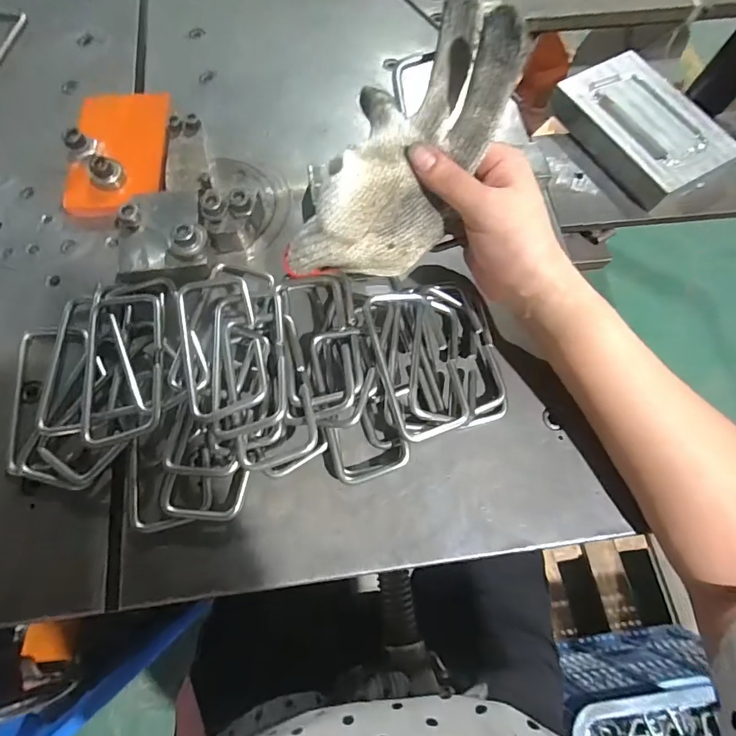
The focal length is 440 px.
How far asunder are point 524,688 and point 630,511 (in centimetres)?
29.6

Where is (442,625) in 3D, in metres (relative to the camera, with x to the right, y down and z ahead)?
(0.079, 0.275, 0.492)

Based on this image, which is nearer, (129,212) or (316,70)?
(129,212)

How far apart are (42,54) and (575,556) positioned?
1234mm

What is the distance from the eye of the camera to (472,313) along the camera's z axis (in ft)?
1.109

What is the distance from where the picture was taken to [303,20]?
0.450 meters

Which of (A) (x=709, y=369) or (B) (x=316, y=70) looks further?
(A) (x=709, y=369)

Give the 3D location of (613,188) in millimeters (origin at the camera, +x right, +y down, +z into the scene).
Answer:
(217, -160, 396)

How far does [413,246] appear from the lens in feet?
0.961

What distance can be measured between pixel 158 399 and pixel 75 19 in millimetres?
443

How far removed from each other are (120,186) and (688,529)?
0.474m

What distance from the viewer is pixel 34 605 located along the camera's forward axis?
270 millimetres

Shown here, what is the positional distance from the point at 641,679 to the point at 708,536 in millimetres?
677

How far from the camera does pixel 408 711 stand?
30.2 cm

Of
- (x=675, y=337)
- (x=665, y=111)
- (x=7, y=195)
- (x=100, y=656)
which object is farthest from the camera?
(x=675, y=337)

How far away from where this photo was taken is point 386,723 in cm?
29.4

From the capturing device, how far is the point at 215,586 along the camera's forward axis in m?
0.280

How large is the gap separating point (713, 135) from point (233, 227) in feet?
1.378

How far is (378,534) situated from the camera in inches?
11.61

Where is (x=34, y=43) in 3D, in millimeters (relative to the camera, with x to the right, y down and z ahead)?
(-333, -324, 417)

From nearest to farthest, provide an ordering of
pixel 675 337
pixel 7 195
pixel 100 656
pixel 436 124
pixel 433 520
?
pixel 436 124 → pixel 433 520 → pixel 7 195 → pixel 100 656 → pixel 675 337

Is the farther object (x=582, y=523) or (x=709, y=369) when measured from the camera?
(x=709, y=369)

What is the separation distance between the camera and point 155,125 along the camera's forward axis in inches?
15.06
